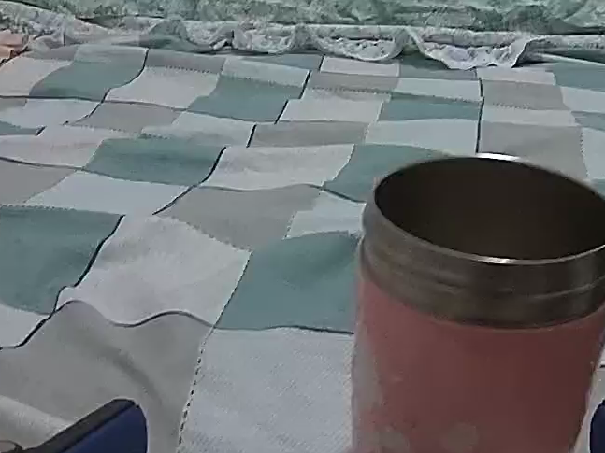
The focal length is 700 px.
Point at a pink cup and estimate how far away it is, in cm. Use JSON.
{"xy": [484, 261], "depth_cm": 17.7}
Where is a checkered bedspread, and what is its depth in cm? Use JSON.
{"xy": [121, 222], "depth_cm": 41.3}
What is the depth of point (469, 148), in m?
0.600
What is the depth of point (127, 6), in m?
1.042
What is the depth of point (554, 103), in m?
0.794
